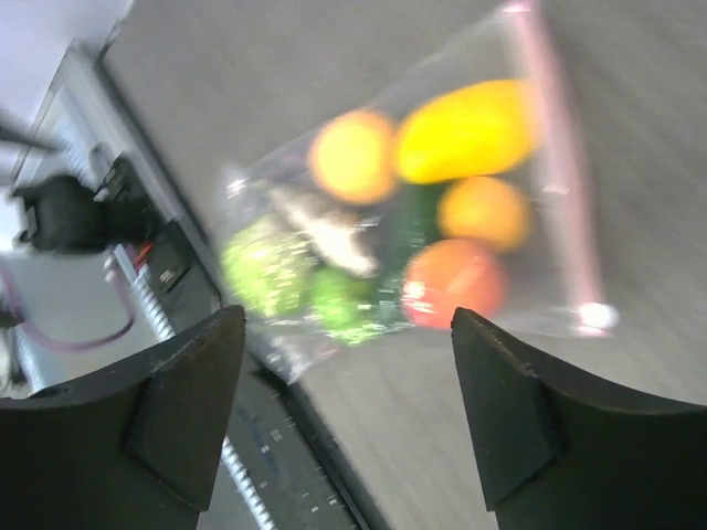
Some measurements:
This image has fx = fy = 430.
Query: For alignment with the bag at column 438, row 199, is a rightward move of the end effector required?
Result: Yes.
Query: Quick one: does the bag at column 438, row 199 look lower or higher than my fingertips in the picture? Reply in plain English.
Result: In the picture, the bag at column 438, row 199 appears higher than the fingertips.
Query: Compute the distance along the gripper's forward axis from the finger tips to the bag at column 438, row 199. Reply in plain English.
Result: Roughly 6.3 inches ahead of the tips.
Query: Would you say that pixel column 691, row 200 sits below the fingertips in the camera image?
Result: No.
